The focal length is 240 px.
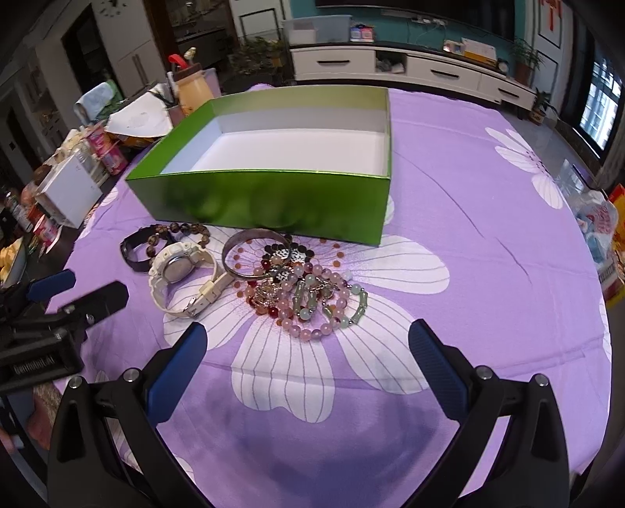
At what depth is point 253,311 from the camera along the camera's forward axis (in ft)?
0.603

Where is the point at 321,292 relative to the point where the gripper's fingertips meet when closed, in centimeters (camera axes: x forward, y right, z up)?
(5.0, 0.8, 0.8)

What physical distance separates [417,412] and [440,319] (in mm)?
73

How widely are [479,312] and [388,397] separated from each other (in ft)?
0.328

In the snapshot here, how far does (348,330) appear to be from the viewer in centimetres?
16.7

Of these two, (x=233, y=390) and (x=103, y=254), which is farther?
(x=103, y=254)

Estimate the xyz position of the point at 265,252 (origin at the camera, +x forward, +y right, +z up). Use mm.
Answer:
(214, -39, 2)

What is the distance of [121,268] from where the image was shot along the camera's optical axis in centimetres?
22.9

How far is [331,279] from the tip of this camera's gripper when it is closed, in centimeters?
5.6

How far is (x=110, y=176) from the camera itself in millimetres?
395

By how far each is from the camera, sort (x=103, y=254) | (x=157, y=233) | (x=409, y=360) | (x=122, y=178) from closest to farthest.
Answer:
(x=409, y=360)
(x=157, y=233)
(x=103, y=254)
(x=122, y=178)

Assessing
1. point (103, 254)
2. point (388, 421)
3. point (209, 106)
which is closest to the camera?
point (388, 421)

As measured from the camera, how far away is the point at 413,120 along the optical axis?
0.328 m

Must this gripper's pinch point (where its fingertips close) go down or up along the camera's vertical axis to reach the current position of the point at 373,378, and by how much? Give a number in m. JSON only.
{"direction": "down", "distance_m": 0.048}

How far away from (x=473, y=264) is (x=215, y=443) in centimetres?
25.7

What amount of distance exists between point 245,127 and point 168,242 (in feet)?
0.778

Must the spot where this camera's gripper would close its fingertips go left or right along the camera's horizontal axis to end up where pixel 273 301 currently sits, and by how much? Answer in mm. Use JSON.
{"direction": "left", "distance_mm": 28}

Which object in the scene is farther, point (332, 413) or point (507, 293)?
point (507, 293)

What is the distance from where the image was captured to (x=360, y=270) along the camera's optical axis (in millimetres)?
193

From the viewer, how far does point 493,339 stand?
141 mm

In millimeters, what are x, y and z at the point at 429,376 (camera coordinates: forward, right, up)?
(83, 51, -52)

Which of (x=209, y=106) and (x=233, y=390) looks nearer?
(x=233, y=390)

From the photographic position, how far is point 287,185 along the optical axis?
6.58 inches

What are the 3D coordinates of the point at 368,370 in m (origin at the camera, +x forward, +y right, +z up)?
(0.148, 0.041, -0.080)

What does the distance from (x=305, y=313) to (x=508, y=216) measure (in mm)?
248

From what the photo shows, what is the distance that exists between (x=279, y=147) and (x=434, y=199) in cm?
21.2

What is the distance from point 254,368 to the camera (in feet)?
0.518
